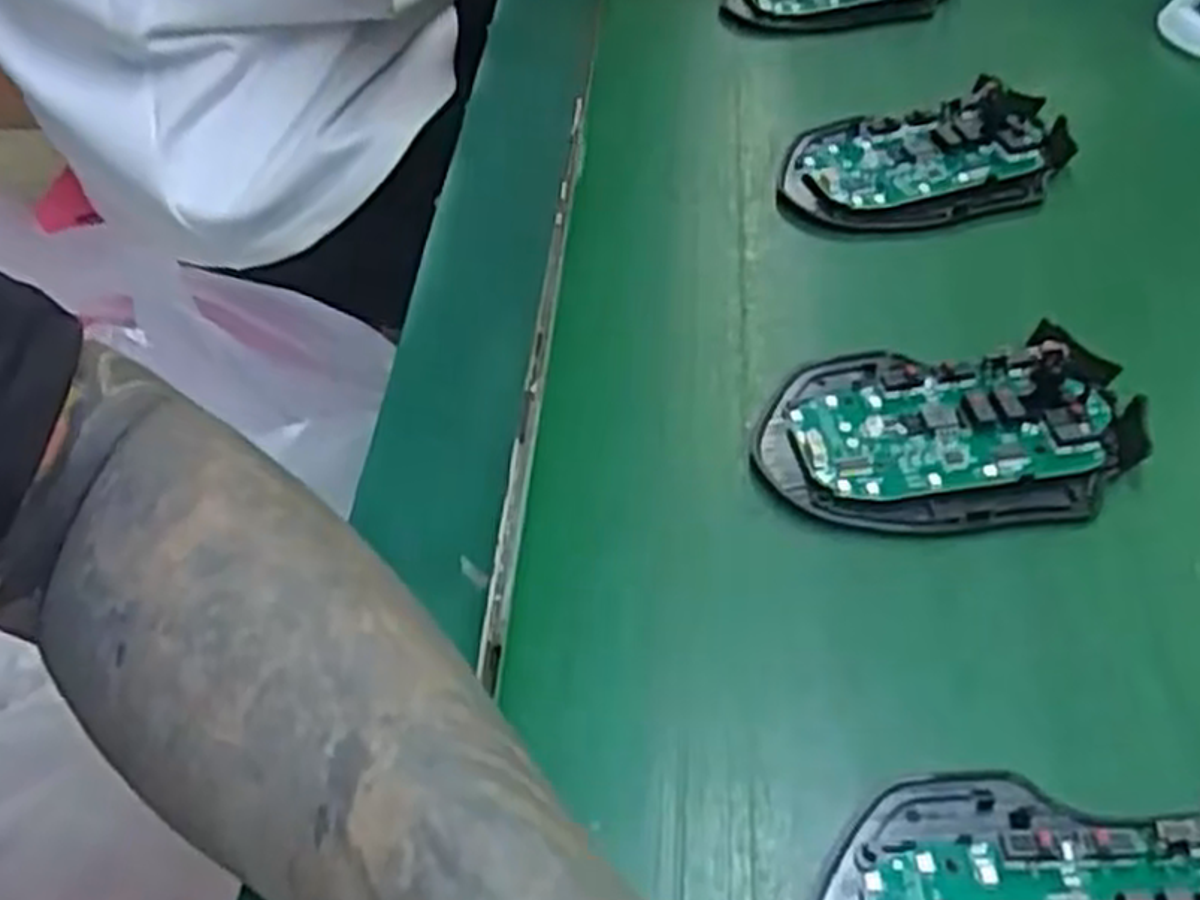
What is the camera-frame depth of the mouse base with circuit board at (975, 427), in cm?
36.5
